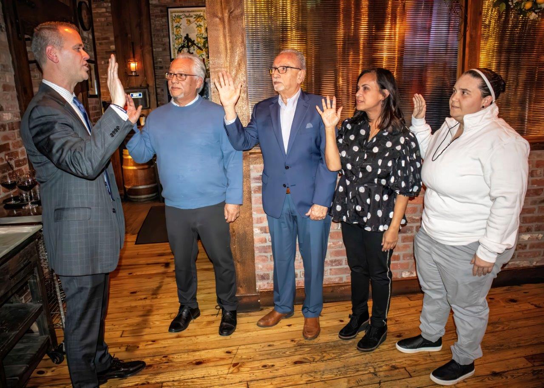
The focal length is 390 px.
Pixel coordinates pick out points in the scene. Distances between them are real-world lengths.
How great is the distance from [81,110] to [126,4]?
5.93 metres

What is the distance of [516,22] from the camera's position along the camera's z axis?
294 centimetres

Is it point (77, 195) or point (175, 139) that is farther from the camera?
point (175, 139)

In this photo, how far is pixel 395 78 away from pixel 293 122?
1.00 m

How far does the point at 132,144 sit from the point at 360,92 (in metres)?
1.49

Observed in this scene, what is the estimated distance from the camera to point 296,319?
293cm

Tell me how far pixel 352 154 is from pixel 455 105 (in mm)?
616

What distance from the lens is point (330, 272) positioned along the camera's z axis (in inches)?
123

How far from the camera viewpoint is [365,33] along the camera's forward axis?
2820 mm

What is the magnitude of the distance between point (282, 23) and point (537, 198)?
8.06ft

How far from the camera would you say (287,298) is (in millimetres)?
2801

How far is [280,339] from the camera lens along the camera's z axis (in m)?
2.68

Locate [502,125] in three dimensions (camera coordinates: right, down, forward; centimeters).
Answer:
(119, -35, 200)

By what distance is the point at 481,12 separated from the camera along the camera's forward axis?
288 centimetres

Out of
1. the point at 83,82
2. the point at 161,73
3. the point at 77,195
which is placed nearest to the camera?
the point at 77,195

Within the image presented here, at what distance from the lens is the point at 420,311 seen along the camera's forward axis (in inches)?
117

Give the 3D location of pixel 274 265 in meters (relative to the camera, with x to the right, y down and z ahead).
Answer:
(0.02, 0.50, 2.74)

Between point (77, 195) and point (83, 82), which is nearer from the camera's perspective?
point (77, 195)

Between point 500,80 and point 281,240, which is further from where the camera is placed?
point 281,240

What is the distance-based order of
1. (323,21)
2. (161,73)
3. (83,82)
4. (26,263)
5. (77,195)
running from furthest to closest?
(161,73), (83,82), (323,21), (26,263), (77,195)

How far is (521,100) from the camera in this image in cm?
307

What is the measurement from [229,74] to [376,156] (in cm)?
114

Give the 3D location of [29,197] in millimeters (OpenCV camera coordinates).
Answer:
(-1808, 27, 2893)
